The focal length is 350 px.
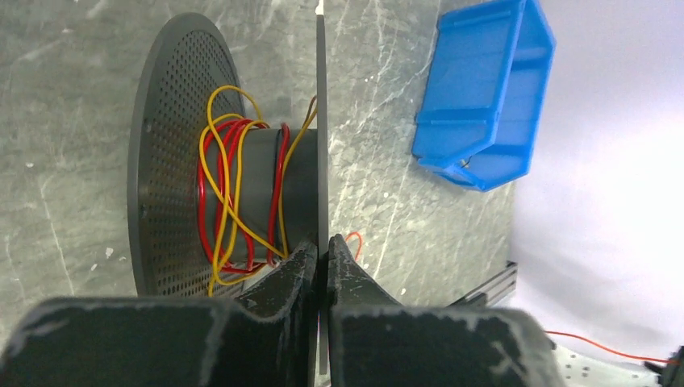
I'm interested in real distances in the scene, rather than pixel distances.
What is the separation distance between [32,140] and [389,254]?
1.273 ft

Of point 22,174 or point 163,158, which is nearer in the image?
point 163,158

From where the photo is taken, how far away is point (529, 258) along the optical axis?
0.847m

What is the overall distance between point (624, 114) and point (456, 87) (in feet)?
1.595

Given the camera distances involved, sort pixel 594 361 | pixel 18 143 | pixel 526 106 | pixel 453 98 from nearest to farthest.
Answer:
1. pixel 18 143
2. pixel 453 98
3. pixel 526 106
4. pixel 594 361

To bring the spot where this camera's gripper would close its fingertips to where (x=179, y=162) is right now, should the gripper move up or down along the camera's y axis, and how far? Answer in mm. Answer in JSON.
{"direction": "up", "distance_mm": 34}

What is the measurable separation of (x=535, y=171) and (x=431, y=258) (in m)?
0.433

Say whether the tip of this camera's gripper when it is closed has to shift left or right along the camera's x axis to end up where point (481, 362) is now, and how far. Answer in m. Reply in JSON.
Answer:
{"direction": "right", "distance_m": 0.019}

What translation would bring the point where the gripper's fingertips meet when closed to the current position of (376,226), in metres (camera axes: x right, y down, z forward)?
(0.052, 0.023, 0.302)

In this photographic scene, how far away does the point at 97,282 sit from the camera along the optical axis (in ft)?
0.787

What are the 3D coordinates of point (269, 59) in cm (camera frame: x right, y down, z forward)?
(-6.4, -12.2, 30.9)

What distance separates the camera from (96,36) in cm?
22.0

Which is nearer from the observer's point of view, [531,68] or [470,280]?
[531,68]

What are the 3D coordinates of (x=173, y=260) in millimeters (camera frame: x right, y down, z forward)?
(-81, 32, 168)

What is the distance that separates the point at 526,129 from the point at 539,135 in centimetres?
35.3

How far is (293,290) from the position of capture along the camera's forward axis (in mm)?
84

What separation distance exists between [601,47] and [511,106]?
1.195 feet

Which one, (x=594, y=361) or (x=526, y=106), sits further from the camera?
(x=594, y=361)

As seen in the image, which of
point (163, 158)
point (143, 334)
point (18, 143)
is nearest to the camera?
point (143, 334)

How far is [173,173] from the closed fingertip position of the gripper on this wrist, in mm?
84

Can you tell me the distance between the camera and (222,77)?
229mm

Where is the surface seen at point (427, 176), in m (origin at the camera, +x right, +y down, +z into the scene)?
(0.128, -0.029, 0.520)

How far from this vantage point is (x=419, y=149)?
47.2 cm

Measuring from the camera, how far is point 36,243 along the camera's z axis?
0.214m

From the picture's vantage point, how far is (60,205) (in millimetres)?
219

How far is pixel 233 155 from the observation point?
20.7 cm

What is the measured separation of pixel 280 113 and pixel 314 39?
83 mm
